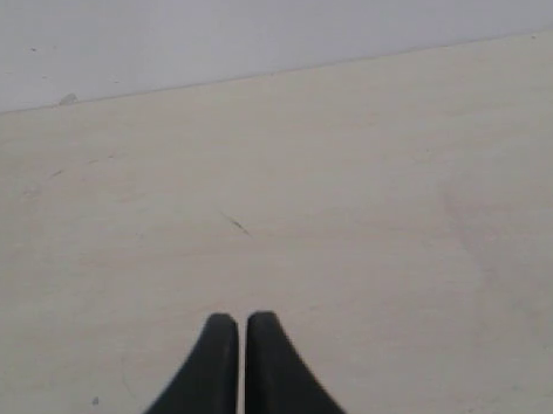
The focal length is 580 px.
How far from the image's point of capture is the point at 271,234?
1.416 ft

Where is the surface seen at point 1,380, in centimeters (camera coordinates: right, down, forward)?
(-17.8, 11.3, 36.9)

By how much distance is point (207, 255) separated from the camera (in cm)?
42.4

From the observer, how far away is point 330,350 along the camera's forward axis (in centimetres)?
35.6

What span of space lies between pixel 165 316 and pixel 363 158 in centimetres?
20.8

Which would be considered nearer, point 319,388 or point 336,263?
point 319,388

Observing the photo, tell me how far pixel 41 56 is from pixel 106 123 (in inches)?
3.61

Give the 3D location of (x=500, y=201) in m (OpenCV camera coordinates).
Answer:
(0.161, -0.004, 0.427)

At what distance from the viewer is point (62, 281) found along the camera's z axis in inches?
16.72

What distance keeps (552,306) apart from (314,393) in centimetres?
31.9

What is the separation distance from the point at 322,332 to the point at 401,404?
0.063 meters

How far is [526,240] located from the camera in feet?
1.309

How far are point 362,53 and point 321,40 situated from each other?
1.78 inches

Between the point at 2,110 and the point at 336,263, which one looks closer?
the point at 336,263

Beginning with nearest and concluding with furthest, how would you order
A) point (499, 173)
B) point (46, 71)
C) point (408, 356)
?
point (408, 356), point (499, 173), point (46, 71)

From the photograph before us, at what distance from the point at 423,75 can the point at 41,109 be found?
39.4 cm

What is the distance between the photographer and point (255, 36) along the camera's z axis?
0.566m

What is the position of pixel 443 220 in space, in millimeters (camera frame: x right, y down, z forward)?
(119, 10, 421)

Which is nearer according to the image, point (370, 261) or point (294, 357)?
point (294, 357)

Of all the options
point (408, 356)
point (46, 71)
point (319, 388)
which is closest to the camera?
point (319, 388)

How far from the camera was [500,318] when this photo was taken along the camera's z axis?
0.359 metres

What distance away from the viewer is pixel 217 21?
551 millimetres

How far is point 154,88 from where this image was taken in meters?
0.602
